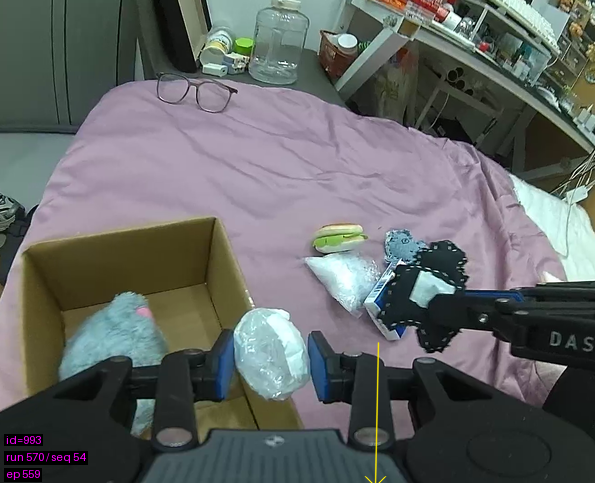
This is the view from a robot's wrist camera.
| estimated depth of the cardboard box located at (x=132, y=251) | 0.236m |
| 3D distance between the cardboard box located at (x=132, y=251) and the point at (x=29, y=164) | 1.132m |
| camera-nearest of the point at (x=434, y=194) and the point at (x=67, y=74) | the point at (x=434, y=194) |
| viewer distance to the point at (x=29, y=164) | 0.924m |
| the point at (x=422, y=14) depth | 0.537m |
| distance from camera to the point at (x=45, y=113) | 0.989m |
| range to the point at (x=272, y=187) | 0.434m |
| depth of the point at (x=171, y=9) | 0.559m |
